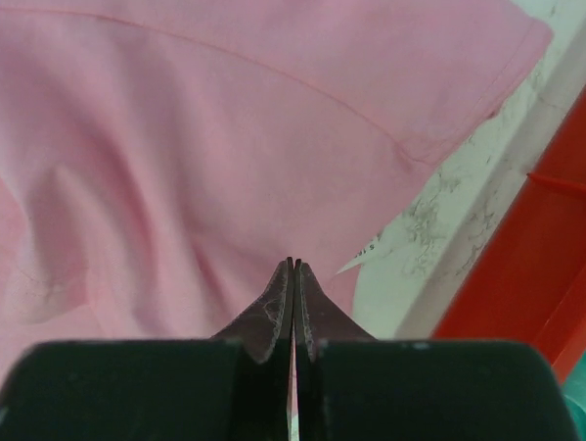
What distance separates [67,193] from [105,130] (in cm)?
2.9

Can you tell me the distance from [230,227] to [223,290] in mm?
32

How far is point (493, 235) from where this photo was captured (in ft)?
0.75

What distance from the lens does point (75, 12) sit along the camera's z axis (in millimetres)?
135

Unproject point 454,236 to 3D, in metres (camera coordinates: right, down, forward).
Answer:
(0.094, 0.009, 0.221)

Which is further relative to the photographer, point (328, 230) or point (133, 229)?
point (328, 230)

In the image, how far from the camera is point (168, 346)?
0.112 ft

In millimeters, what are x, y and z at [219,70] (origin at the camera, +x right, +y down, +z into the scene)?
(-30, -62, 157)

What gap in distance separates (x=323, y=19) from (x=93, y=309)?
6.40 inches

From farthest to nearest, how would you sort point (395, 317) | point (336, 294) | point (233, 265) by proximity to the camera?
point (395, 317) → point (336, 294) → point (233, 265)

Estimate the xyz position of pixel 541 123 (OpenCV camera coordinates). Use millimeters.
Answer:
(143, -55, 215)

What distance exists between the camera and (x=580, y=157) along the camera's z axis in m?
0.20

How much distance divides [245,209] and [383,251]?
0.267ft

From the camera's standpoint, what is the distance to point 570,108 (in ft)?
0.71

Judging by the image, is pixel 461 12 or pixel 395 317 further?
pixel 395 317

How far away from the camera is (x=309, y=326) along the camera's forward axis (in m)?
0.09

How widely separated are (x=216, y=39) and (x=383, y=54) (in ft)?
0.25

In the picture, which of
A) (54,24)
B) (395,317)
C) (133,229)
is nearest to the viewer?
(54,24)

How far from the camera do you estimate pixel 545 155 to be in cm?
22.1

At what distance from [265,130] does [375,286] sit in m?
0.11

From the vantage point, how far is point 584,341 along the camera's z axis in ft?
0.52

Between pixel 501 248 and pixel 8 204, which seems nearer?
pixel 8 204

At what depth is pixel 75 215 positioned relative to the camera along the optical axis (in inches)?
6.07
